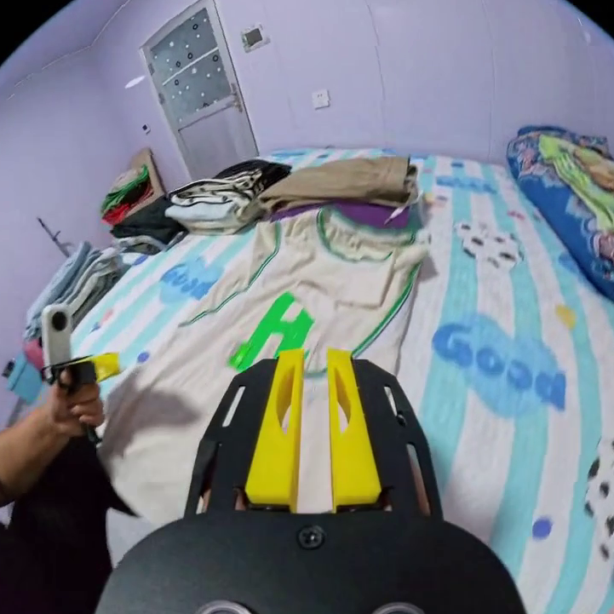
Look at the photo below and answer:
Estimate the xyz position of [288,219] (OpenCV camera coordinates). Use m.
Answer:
(-0.040, -0.191, 0.509)

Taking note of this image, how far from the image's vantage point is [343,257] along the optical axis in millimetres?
483

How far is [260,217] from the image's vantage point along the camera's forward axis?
2.308ft

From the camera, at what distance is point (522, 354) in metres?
0.269

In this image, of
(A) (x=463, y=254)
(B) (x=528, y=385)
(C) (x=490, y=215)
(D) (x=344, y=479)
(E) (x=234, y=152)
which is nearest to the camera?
(D) (x=344, y=479)

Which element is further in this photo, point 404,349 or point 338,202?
point 338,202

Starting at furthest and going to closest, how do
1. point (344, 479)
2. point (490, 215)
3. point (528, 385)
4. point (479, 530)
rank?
point (490, 215) → point (528, 385) → point (479, 530) → point (344, 479)

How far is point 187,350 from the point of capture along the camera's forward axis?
385 mm

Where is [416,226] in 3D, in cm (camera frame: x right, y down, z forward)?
(25.2, -19.4, 51.8)

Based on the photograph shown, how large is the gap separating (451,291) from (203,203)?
69.6 cm

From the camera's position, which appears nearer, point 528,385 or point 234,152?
point 528,385

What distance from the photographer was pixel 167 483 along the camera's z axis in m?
0.234

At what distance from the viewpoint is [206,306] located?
1.482 feet

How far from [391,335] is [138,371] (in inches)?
17.61

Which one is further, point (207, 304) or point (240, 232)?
point (240, 232)

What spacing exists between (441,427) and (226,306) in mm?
401

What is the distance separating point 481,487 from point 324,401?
220 mm

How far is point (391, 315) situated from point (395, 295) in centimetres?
4.3

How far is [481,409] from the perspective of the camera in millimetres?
234

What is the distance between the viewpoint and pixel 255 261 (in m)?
0.501

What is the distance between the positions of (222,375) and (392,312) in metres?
0.277

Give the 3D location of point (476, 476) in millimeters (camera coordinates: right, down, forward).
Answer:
(191, 178, 179)

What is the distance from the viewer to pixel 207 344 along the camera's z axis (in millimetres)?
388
